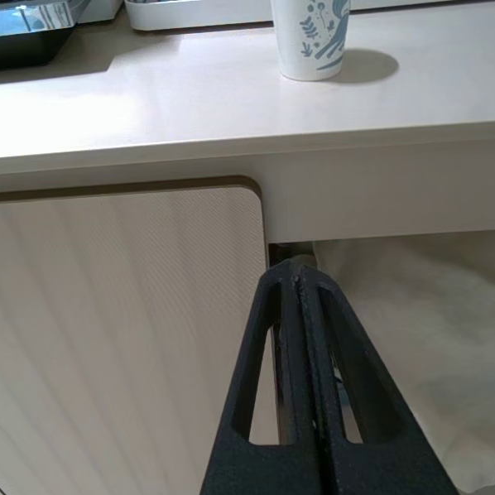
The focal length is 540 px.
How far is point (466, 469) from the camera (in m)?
0.735
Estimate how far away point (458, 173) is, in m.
0.412
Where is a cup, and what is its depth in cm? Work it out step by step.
Pixel: (302, 36)
Edge pixels: (277, 40), (345, 40)
Size in the image = 345 - 277 = 68 px
Physical size ≈ 5.4 cm
Depth = focal length · physical size / size in the image = 540 · 5.4 / 68 = 42.9 cm
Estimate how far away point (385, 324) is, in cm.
70.6
